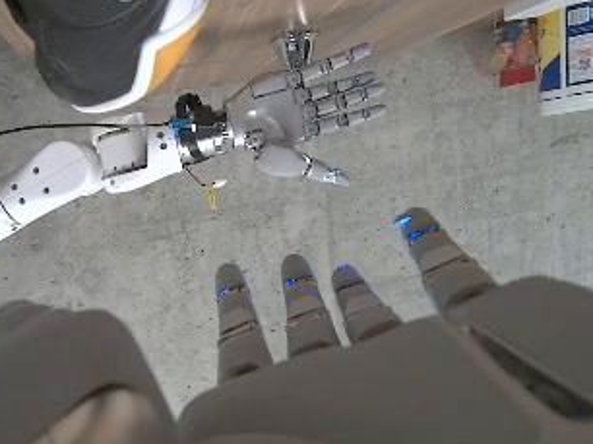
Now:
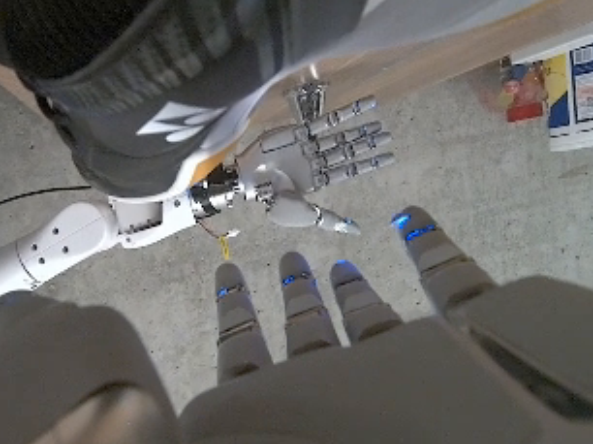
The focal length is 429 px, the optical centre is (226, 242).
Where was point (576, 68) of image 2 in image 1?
[570, 29]
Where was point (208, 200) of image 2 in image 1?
[196, 145]
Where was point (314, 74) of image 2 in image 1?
[303, 18]
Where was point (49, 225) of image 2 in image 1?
[29, 164]
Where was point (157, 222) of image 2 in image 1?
[143, 164]
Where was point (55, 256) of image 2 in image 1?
[35, 197]
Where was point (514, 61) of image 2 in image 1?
[509, 16]
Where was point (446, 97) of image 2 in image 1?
[440, 59]
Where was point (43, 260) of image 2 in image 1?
[23, 201]
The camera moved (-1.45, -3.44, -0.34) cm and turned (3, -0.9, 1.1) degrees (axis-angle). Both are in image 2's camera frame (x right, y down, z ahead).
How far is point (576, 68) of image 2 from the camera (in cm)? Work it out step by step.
In image 1: (570, 29)
Lens distortion: small, but non-square pixels can throw off triangulation
Depth by eye ~ 86.8 cm
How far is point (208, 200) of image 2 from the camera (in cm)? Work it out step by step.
In image 1: (196, 145)
Lens distortion: small, but non-square pixels can throw off triangulation
Depth by eye ~ 55.2 cm
